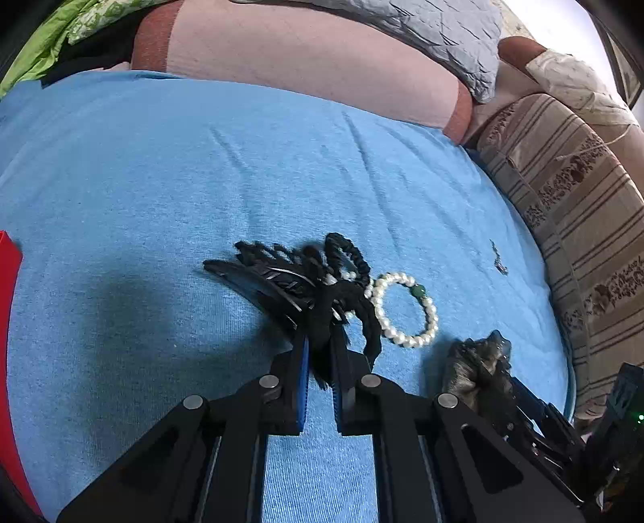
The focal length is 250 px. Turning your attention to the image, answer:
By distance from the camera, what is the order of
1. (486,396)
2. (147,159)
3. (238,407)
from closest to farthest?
(238,407), (486,396), (147,159)

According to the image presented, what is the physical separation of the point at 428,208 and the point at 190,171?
27.5 centimetres

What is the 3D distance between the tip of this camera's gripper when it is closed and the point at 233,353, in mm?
54

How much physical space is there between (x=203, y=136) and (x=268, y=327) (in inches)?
8.20

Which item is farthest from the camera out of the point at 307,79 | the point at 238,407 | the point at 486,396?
the point at 307,79

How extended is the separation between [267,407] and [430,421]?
5.3cm

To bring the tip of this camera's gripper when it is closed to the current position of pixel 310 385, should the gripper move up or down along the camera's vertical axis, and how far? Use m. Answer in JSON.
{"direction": "down", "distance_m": 0.038}

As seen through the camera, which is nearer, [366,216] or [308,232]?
[308,232]

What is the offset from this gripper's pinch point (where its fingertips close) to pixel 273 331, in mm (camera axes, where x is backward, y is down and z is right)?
(-22, 5, -29)

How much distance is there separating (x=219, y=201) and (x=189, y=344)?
0.374ft

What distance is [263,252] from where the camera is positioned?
154mm

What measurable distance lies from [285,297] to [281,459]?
9.8 cm

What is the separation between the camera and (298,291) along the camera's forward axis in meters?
0.143

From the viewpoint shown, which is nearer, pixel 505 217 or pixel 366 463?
pixel 366 463

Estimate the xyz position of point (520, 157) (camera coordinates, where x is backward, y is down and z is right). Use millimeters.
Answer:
(-406, -269, 483)

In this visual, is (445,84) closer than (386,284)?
No

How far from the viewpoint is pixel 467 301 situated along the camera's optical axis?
0.773 feet

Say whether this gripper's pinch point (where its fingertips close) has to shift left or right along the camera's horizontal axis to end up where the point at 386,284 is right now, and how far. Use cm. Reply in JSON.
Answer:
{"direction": "right", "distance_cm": 5.5}

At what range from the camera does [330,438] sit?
128 millimetres

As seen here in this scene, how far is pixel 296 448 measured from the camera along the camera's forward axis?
0.389 feet

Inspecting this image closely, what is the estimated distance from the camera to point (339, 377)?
0.269 ft

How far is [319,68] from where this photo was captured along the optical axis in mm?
345

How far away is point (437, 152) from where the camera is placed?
16.46 inches

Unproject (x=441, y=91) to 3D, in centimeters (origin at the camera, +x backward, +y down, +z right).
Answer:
(-41.1, -41.0, 28.0)

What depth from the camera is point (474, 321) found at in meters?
0.226

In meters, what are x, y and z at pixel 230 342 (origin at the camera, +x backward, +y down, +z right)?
(-0.138, 0.044, -0.054)
